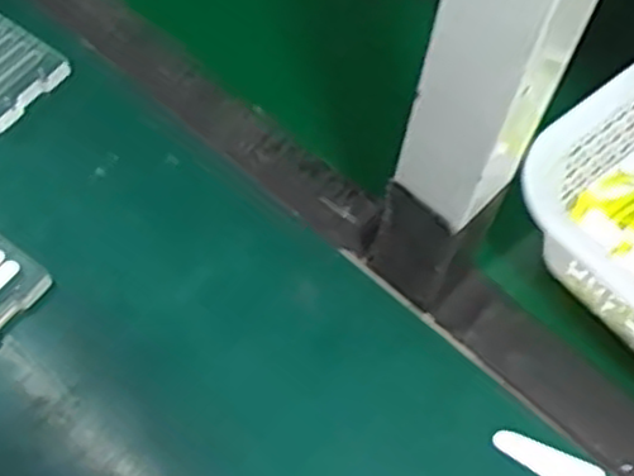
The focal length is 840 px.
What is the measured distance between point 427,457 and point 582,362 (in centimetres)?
10.2

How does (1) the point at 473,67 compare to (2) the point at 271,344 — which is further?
(2) the point at 271,344

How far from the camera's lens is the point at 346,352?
0.457 m

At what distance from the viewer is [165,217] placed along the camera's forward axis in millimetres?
501

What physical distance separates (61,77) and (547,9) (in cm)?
36.1

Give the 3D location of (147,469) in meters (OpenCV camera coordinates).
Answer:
(-0.087, 0.119, 0.422)

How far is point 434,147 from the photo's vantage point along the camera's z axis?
1.196 ft

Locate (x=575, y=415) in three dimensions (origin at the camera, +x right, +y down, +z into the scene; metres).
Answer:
(0.135, 0.093, 0.448)

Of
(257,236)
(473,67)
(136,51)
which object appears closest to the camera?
(473,67)

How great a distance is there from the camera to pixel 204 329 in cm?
46.3

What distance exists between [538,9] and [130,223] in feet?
0.959

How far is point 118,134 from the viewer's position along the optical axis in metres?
0.524

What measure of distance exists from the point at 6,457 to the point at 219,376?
0.118 m

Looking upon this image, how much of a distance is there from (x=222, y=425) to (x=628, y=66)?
29.2 cm

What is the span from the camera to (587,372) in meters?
0.460

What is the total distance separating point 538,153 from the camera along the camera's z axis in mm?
440

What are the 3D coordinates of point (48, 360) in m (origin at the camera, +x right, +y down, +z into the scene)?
(-0.149, 0.068, 0.452)

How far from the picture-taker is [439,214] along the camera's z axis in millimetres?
388

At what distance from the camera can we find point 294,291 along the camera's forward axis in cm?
47.6

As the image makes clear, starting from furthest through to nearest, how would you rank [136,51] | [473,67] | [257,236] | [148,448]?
[136,51]
[257,236]
[148,448]
[473,67]

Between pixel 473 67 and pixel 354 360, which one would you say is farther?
pixel 354 360

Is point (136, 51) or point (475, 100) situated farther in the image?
point (136, 51)

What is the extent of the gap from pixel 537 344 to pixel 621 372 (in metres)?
0.046
